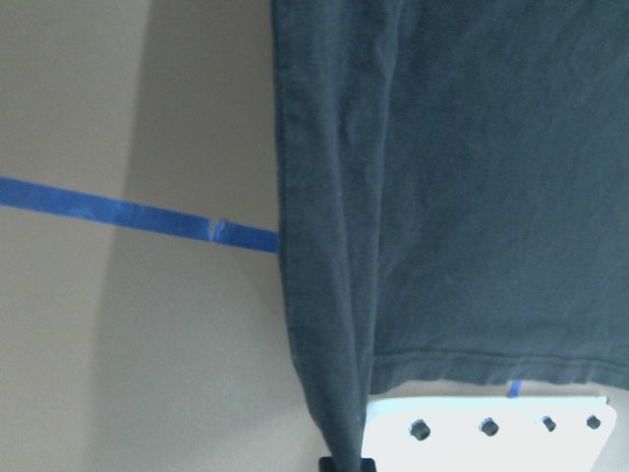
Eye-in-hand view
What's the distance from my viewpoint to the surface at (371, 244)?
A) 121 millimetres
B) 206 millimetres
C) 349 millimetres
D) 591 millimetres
B
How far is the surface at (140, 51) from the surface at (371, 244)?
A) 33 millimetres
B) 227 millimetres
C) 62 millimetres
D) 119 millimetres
D
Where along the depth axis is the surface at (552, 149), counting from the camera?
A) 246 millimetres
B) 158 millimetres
A
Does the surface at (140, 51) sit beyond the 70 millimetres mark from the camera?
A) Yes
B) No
A
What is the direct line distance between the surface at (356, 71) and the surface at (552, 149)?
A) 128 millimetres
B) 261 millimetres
A
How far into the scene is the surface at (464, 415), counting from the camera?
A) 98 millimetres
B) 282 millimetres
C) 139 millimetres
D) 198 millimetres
B
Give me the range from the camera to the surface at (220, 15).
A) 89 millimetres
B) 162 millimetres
B
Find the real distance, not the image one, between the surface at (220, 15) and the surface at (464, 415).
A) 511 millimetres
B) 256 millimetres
B
